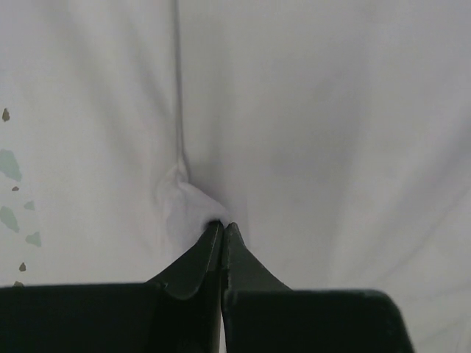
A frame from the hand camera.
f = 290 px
How far from the tips of my gripper is the white cloth at (327, 121) in centimetres? Answer in JSON.

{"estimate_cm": 8.5}

